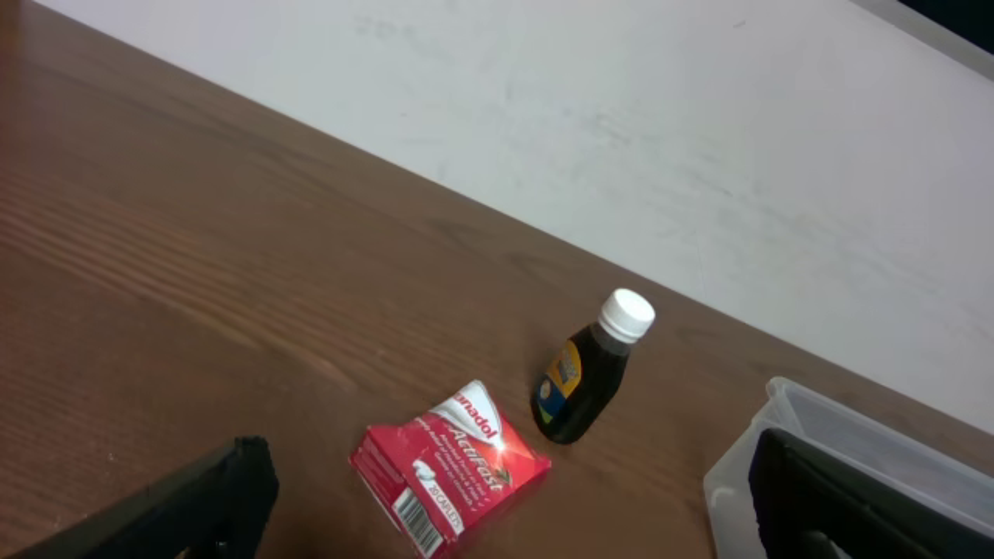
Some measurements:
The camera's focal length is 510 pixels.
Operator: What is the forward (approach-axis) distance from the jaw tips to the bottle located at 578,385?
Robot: 19.1 centimeters
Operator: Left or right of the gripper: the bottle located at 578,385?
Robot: right
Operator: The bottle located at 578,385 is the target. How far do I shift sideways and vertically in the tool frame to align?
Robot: right 5.0 centimeters and down 13.1 centimeters
